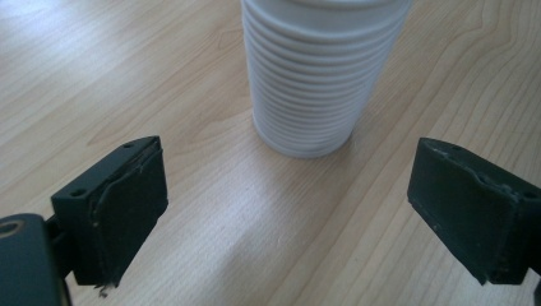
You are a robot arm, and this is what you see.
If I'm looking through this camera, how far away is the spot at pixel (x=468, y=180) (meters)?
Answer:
0.073 m
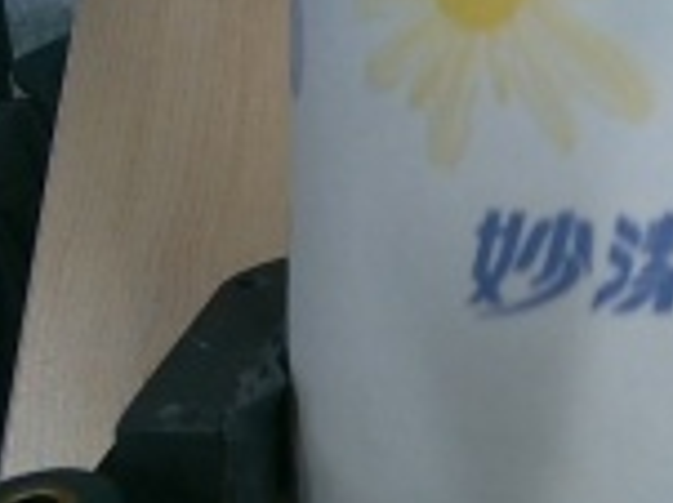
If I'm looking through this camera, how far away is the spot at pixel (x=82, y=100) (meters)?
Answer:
0.222 m
